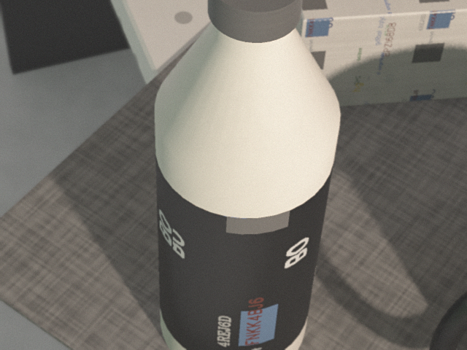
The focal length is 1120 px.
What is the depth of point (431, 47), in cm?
55.8
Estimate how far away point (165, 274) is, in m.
0.449
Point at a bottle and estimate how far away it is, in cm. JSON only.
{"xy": [242, 180], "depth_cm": 37.3}
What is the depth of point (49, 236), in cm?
52.7
